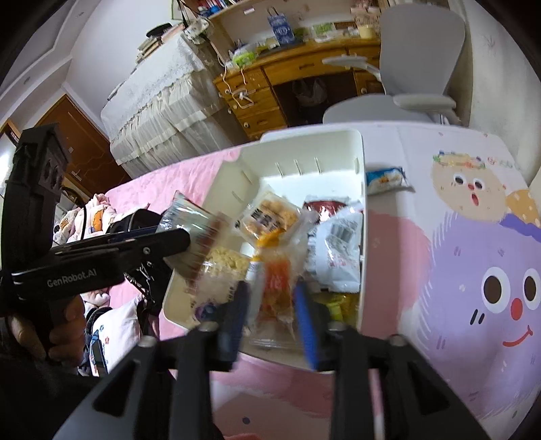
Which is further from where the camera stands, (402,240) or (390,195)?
(390,195)

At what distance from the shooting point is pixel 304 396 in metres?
0.199

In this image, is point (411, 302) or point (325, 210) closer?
point (411, 302)

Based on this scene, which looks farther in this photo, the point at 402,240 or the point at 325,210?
the point at 325,210

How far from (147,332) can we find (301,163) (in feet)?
1.993

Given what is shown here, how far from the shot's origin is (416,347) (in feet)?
0.575

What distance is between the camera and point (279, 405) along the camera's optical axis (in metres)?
0.202

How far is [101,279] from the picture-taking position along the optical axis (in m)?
0.081

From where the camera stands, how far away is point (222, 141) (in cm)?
136.8

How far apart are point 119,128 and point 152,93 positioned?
27.61 inches

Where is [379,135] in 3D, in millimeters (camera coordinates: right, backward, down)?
(227, -360, -207)

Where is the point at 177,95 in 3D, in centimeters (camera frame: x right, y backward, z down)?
(-63.8, -107.7, -93.2)

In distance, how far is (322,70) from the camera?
85.1cm

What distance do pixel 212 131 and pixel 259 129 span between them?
0.334 m

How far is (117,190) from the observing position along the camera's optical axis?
1.297 meters

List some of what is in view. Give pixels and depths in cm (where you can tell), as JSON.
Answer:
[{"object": "blue-and-white snack packet", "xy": [385, 179], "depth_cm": 27.9}, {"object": "yellow cracker packet", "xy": [271, 213], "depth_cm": 30.7}, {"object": "white packet", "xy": [342, 244], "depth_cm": 23.4}, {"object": "bin", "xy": [358, 152]}]

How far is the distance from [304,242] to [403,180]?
18.5 cm

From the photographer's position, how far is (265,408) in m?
0.206
